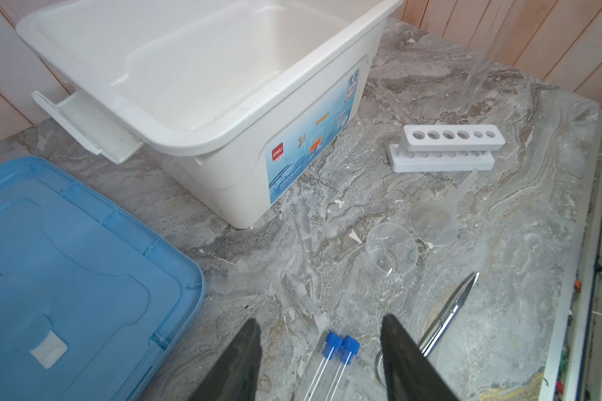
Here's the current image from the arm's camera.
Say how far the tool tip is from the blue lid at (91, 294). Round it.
My estimate: 29 cm.
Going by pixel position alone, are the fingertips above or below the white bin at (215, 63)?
In the picture, the fingertips are below the white bin at (215, 63).
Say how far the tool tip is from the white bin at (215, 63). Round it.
My estimate: 39 cm.
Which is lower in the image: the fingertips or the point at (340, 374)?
In the image, the point at (340, 374) appears lower than the fingertips.
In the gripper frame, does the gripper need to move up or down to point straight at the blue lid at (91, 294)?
It's down.
